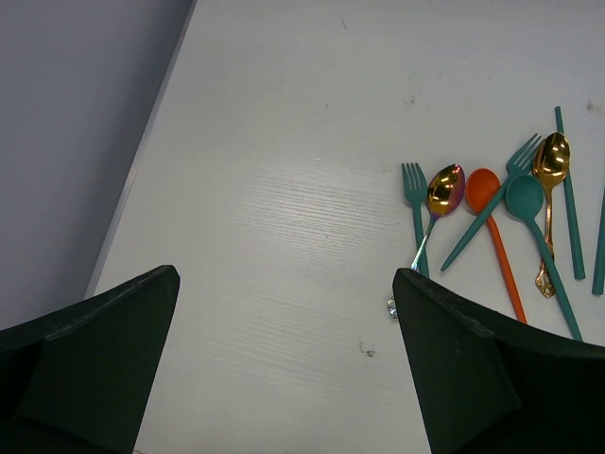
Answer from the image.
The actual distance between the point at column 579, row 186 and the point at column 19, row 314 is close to 57 centimetres.
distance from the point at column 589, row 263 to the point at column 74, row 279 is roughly 53 centimetres
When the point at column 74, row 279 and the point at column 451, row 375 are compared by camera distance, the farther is the point at column 74, row 279.
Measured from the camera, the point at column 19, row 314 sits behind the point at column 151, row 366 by 23 centimetres.
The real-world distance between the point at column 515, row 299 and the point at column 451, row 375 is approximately 30 centimetres.
